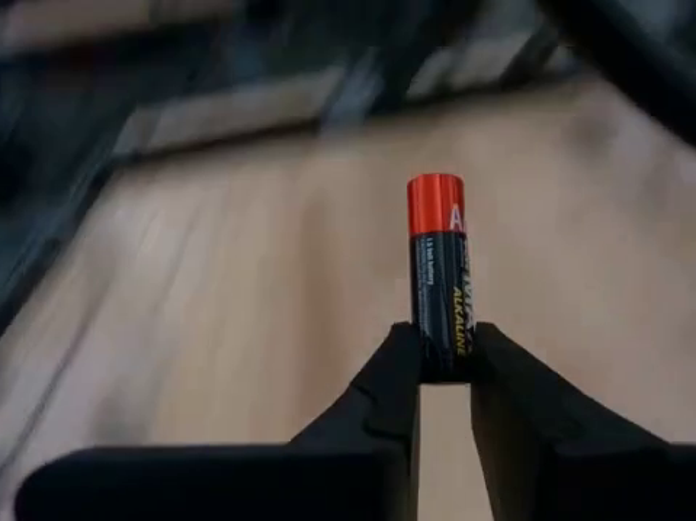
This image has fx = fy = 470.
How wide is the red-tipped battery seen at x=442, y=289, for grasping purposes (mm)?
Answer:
12 mm
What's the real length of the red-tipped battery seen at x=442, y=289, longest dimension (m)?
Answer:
0.04 m
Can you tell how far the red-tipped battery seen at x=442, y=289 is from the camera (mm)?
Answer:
96 mm
